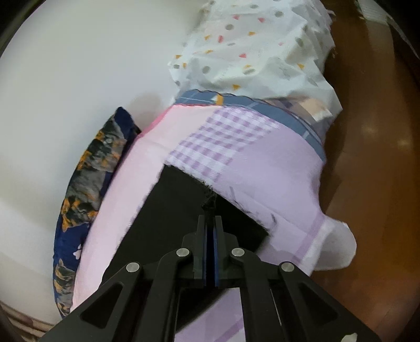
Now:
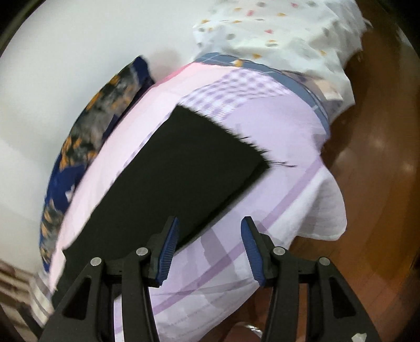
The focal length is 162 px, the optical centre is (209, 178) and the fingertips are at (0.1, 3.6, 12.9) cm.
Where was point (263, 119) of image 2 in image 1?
[256, 174]
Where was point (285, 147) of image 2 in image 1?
[283, 209]
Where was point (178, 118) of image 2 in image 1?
[169, 180]
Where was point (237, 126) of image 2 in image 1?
[231, 189]
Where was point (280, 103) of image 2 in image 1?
[270, 144]
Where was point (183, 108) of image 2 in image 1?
[172, 168]
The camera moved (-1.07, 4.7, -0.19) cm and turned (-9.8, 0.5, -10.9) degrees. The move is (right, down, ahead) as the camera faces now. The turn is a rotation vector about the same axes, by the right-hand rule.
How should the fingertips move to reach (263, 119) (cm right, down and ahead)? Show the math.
Match in image 1: (256, 174)
Lens distortion: too large to triangulate
Depth: about 17.4 cm
Right of the camera: about 6.4 cm
Down from the camera: about -7.0 cm
From the fingertips = (right, down, depth) - fingertips = (6.4, -7.0, 17.4) - (0.1, 3.6, 12.9) = (6.3, -10.6, 4.5) cm
Would the fingertips close on that exact spot? no
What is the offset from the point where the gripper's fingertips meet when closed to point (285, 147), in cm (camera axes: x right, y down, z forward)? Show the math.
Match in image 1: (283, 209)
Lens distortion: too large to triangulate
Depth: about 14.3 cm
Right of the camera: about 7.4 cm
Down from the camera: about -3.0 cm
From the fingertips = (right, down, depth) - fingertips = (7.4, -3.0, 14.3) - (0.1, 3.6, 12.9) = (7.3, -6.6, 1.4) cm
Would the fingertips close on that exact spot? no
